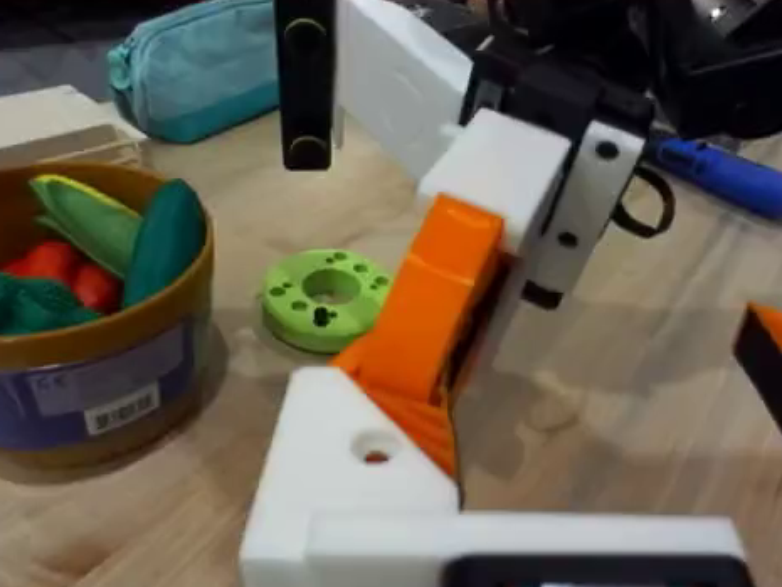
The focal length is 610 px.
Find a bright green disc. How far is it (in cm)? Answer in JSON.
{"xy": [323, 296], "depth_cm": 42.1}
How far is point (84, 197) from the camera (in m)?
0.308
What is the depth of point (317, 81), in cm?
28.3
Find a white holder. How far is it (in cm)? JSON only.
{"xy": [343, 478], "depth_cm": 10.6}
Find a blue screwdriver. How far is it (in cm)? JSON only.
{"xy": [730, 172], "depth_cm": 63.4}
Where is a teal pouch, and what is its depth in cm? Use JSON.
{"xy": [199, 66], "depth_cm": 54.6}
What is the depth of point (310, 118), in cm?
29.7
